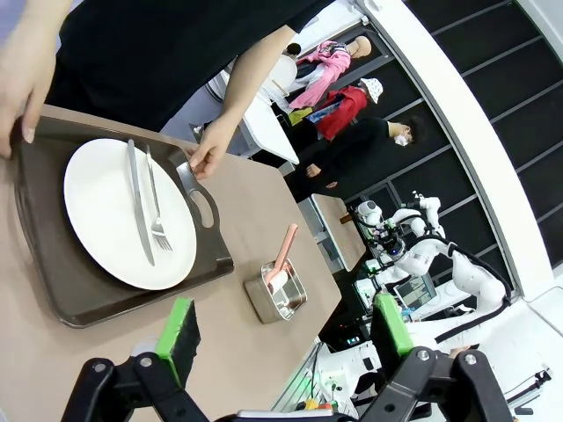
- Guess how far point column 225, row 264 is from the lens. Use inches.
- Roughly 24.4 inches from the viewpoint.
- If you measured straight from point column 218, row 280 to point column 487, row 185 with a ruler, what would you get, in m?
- About 3.814 meters, straight-line.
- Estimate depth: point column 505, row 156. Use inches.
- I'd say 125.5 inches.
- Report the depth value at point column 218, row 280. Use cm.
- It's 59.0 centimeters away.
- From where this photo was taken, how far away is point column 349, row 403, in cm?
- I'd estimate 105.9 centimeters.
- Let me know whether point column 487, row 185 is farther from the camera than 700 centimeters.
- no
